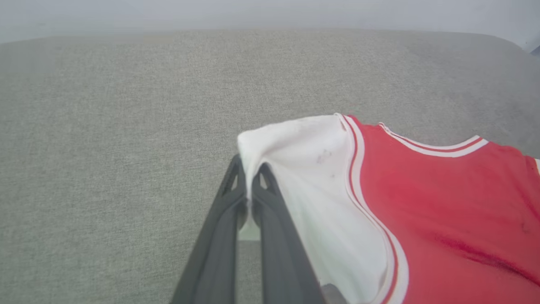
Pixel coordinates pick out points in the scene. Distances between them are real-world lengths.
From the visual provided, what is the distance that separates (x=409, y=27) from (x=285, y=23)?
358 millimetres

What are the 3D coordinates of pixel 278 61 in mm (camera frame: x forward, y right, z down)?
(293, 10, -119)

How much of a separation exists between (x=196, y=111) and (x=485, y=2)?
0.834 meters

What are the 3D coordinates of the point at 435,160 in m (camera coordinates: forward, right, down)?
(0.247, 0.178, 0.009)

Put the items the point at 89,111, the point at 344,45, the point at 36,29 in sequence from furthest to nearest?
1. the point at 36,29
2. the point at 344,45
3. the point at 89,111

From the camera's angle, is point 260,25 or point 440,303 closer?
point 440,303

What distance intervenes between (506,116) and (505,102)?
0.113 feet

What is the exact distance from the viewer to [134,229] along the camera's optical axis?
17.3 centimetres

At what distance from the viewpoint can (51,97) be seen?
218mm

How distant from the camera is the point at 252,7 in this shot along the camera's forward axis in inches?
18.65

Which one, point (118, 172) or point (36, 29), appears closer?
point (118, 172)

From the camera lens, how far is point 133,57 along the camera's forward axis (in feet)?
0.872

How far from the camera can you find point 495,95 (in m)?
0.332

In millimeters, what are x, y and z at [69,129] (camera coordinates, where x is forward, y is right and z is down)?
(203, -195, -21)

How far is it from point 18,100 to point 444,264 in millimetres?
437

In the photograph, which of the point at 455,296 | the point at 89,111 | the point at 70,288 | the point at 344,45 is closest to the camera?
the point at 70,288

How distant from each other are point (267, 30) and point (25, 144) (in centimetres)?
32.2

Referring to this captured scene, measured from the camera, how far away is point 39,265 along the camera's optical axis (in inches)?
5.97

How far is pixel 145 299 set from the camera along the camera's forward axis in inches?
6.12

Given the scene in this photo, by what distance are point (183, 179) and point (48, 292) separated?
0.398 feet

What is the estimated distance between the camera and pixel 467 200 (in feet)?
0.740

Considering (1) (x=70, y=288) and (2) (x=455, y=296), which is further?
(2) (x=455, y=296)

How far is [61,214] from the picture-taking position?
169 mm
